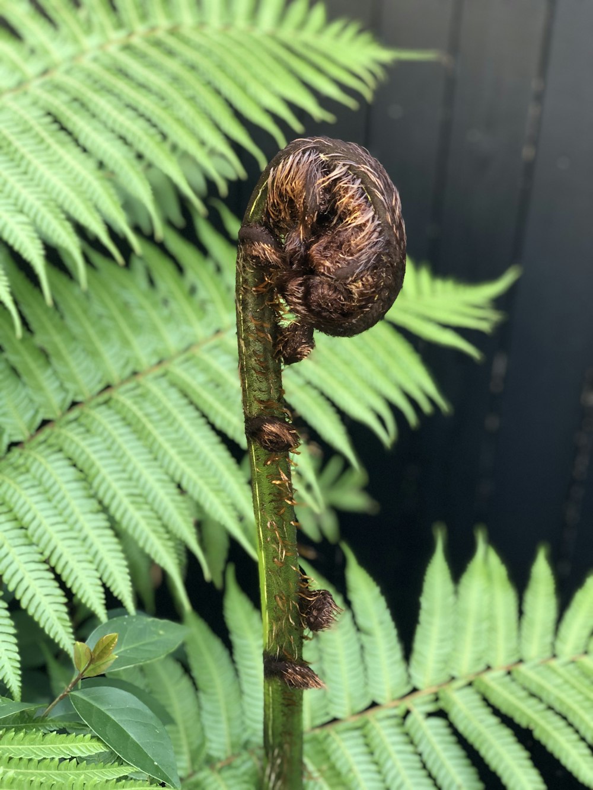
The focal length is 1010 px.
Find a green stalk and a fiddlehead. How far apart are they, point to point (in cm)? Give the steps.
Green stalk: at (270, 518), depth ≈ 36.9 cm
Fiddlehead: at (279, 308), depth ≈ 35.1 cm
Difference across the image ≈ 7.5 cm
Depth difference = 36.9 − 35.1 = 1.8 cm
Distance = √(difference across the image² + depth difference²) = √(7.5² + 1.8²) = 7.7 cm
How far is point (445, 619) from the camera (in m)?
0.526
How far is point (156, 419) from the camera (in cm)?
52.9
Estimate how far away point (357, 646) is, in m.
0.517
